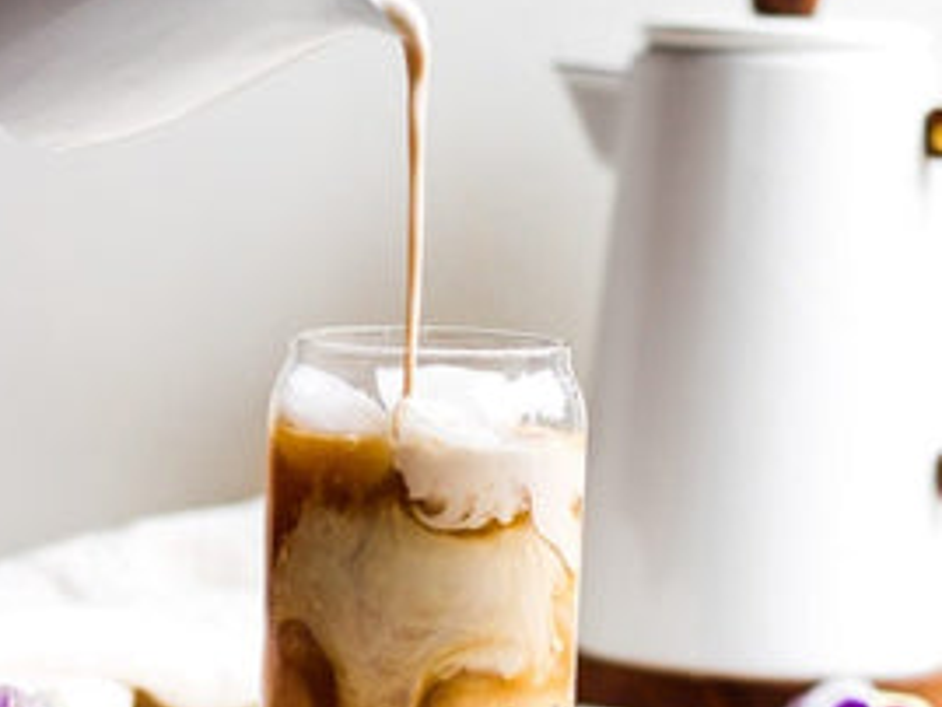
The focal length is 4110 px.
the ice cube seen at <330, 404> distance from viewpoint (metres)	0.95
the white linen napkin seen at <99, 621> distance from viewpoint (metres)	1.16
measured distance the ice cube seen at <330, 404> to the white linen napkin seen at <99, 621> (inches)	9
